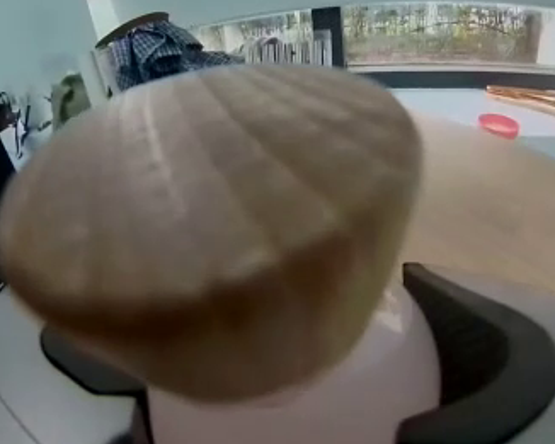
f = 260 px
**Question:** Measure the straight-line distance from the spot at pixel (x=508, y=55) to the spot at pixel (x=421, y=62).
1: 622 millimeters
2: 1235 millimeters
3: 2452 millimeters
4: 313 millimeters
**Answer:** 4

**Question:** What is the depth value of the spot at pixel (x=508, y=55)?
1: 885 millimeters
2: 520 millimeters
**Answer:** 2

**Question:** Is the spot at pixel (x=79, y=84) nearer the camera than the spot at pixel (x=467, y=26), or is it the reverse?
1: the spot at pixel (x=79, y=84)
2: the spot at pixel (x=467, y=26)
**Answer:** 2

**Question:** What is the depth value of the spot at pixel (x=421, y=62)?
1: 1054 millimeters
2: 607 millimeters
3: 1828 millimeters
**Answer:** 2

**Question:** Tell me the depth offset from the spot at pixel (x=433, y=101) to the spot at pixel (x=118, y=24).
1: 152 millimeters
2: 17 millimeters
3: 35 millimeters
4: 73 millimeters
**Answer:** 1

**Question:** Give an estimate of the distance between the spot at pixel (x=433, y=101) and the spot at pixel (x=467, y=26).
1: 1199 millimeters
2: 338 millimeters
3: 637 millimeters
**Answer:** 2

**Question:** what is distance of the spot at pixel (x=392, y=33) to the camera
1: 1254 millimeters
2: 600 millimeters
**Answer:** 2

